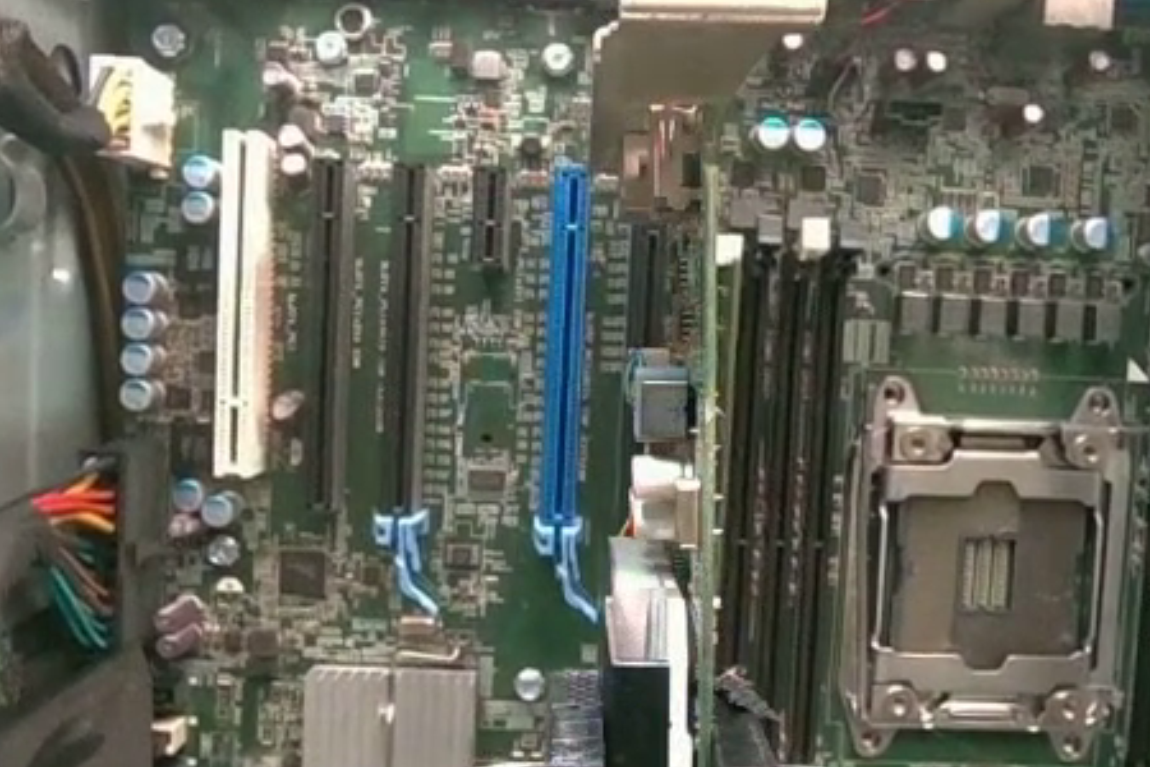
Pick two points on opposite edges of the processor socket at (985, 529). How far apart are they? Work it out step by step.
Actual size ≈ 8.4 cm
Edges: (975, 730), (992, 419)
Size in pixels = √((992 - 975)² + (730 - 419)²) = 311 px
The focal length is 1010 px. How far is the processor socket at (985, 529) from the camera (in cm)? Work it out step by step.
Distance from the camera = focal length · actual size / size in pixels = 1010 · 8.4 / 311 = 27.3 cm
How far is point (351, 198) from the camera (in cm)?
25.7
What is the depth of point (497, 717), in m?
0.269
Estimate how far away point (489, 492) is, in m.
0.265
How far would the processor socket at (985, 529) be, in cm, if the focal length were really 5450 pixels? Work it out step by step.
Distance from the camera = focal length · actual size / size in pixels = 5450 · 8.4 / 311 = 147.2 cm
